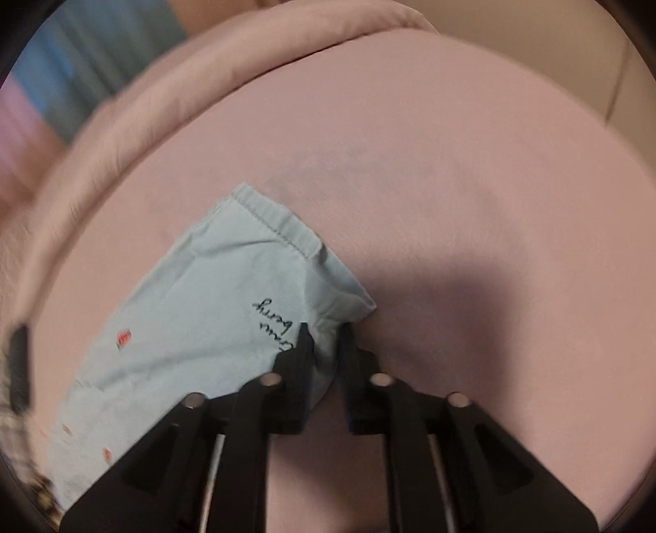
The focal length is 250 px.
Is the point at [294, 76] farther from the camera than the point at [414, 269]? Yes
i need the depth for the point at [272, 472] 9.4 cm
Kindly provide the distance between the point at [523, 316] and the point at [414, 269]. 6.4 cm
